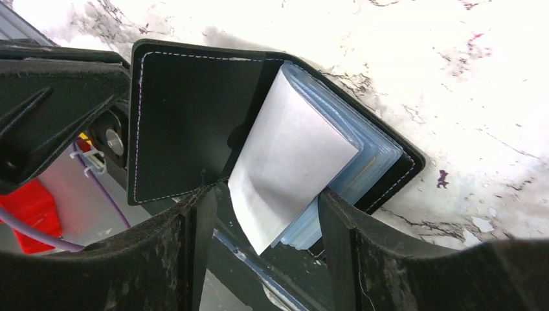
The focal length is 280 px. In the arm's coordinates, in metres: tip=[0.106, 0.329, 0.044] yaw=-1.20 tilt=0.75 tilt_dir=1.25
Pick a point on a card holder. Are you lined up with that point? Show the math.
Card holder: at (201, 85)
Going straight down, the gripper lands at: (272, 188)
Gap right in the image ≈ -0.023 m
Gap up in the image ≈ 0.056 m
Image right, in the arm's axes = (cos(yaw), sin(yaw)) = (cos(-1.20), sin(-1.20)) = (0.362, -0.932)
Image up, in the arm's axes = (-sin(yaw), cos(yaw)) = (0.932, 0.362)
Move = gap right × image right + gap up × image up = -0.023 × (0.362, -0.932) + 0.056 × (0.932, 0.362) = (0.044, 0.042) m
New position = tip + move = (0.106, 0.329) + (0.044, 0.042) = (0.150, 0.371) m
Length of the move = √(0.044² + 0.042²) = 0.061 m
Lined up (within 0.02 m)? 0.061 ≥ 0.02, so no
